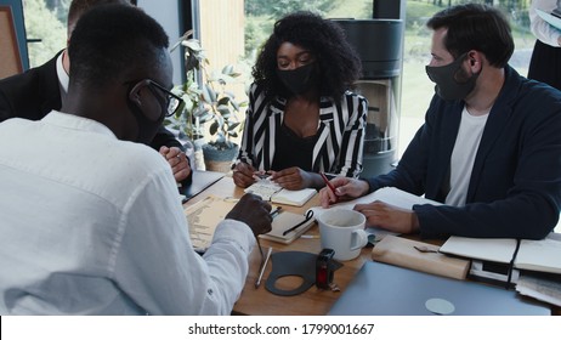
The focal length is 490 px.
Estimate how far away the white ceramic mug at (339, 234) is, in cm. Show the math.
Edge pixels: (342, 207), (342, 261)
Actual size parallel to the image plane ≈ 11.7 cm
Apparent size = 261 − 207 = 54 px
Distance from the camera = focal length × actual size ÷ apparent size = 490 × 11.7 ÷ 54 = 106.2 cm
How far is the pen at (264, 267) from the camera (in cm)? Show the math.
Edge pixels: (270, 246), (255, 288)
Actual size parallel to the image plane ≈ 9.1 cm
Apparent size = √((270 − 255)² + (288 − 246)²) = 45 px
Distance from the camera = focal length × actual size ÷ apparent size = 490 × 9.1 ÷ 45 = 99.1 cm
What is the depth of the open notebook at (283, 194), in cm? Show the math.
Edge pixels: (248, 187), (310, 199)
Actual size parallel to the image plane ≈ 18.8 cm
Apparent size = √((310 − 248)² + (199 − 187)²) = 63 px
Distance from the camera = focal length × actual size ÷ apparent size = 490 × 18.8 ÷ 63 = 146.2 cm
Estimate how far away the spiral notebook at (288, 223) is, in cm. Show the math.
Edge pixels: (260, 237), (314, 218)
Actual size parallel to the image plane ≈ 14.3 cm
Apparent size = √((314 − 260)² + (237 − 218)²) = 57 px
Distance from the camera = focal length × actual size ÷ apparent size = 490 × 14.3 ÷ 57 = 122.9 cm
